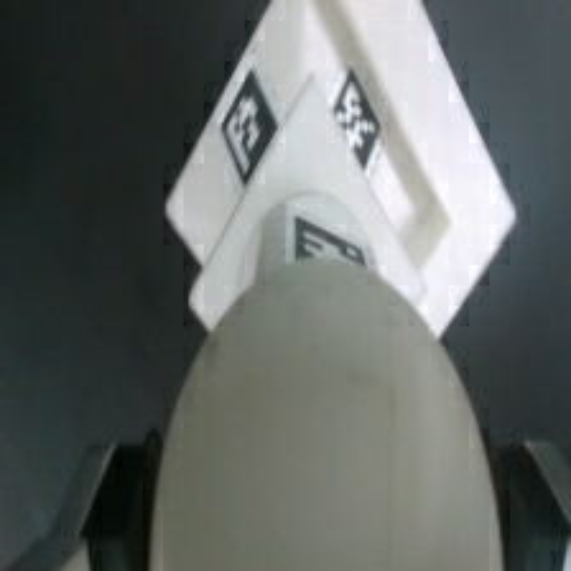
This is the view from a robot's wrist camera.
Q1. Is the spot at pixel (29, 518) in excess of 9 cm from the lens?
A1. yes

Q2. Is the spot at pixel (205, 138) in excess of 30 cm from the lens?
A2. no

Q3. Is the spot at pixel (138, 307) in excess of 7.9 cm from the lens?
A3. yes

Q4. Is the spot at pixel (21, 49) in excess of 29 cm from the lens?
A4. no

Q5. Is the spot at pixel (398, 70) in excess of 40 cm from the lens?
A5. no

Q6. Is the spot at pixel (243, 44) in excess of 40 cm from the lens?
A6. no

